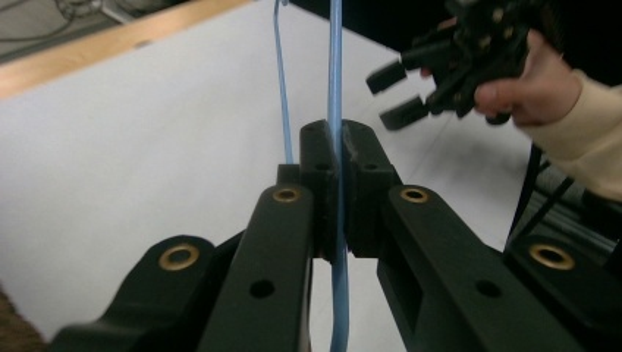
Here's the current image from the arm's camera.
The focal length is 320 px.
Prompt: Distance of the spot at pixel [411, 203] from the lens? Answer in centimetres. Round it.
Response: 8

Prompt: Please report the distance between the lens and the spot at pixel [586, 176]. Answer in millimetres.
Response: 306

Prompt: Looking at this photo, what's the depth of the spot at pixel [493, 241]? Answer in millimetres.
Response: 304

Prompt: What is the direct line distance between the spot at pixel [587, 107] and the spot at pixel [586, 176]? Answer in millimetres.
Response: 75

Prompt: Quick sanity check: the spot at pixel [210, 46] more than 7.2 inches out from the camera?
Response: Yes

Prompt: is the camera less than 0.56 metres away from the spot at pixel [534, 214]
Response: No

